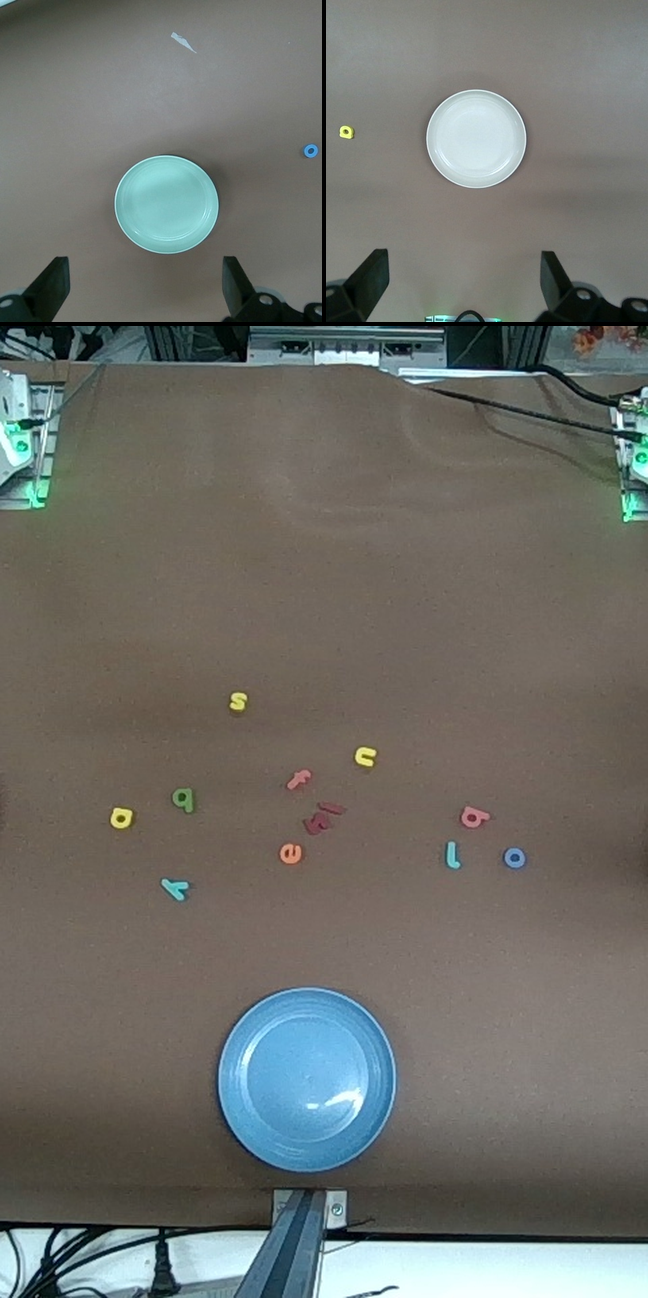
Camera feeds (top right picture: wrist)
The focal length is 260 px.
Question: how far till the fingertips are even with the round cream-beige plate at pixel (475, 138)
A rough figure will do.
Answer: About 38 cm, forward only.

